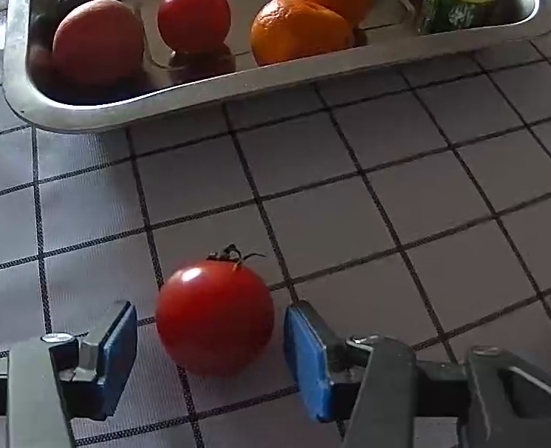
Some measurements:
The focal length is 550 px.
estimated depth of the steel tray at (88, 117) (cm): 17.7
the loose tomato at (215, 318) observed depth (cm): 14.4
nearer of the spot at (468, 24) and the spot at (137, 244): spot at (137, 244)
est. distance the spot at (228, 429) to the spot at (190, 398) (cm): 1.5
the spot at (190, 398) z-depth (cm): 15.8
the loose tomato at (215, 318) to the spot at (468, 24) dist (cm): 17.3
the spot at (86, 259) z-depth (cm): 18.4
